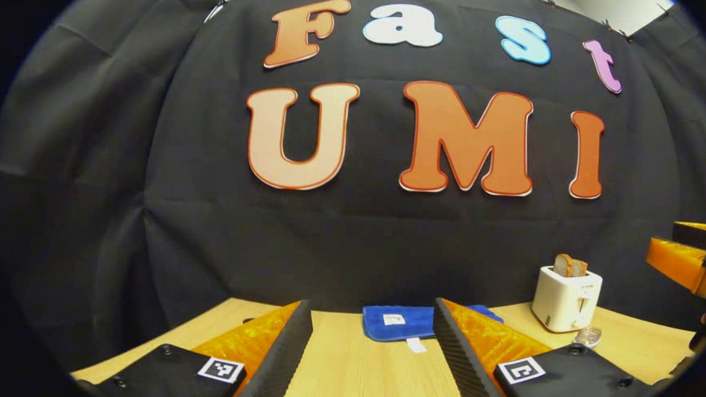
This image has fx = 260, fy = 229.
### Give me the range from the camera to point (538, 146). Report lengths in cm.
54.3 centimeters

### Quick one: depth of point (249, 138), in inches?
25.0 inches

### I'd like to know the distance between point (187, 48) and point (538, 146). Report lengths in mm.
1122 millimeters

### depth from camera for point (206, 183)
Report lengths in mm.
633 millimeters

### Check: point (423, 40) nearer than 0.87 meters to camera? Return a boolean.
True

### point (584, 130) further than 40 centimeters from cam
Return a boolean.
True

